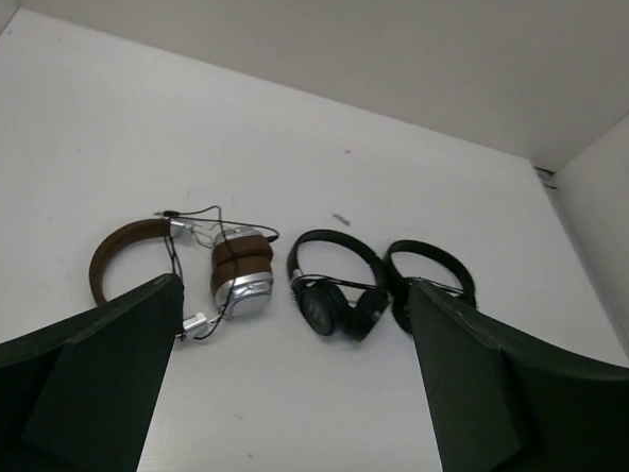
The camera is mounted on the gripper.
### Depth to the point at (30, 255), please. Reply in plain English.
Close to 45.2 centimeters.

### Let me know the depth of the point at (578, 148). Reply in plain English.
Roughly 101.0 centimeters.

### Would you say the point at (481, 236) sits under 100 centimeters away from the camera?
Yep.

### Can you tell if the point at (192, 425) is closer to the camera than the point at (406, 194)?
Yep.

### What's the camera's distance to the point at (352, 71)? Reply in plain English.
79.9 centimeters, roughly.

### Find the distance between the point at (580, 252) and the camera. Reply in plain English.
Depth: 91.3 centimeters.

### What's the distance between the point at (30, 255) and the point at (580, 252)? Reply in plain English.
About 100.9 centimeters, straight-line.

